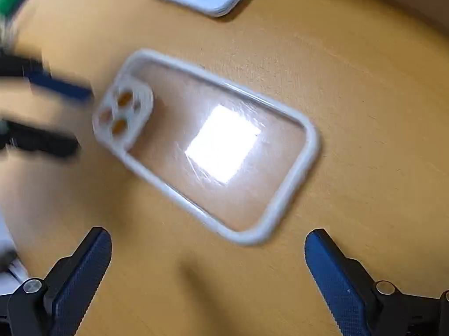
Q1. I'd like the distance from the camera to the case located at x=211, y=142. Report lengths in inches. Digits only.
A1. 5.5

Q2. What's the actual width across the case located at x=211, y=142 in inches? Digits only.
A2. 2.7

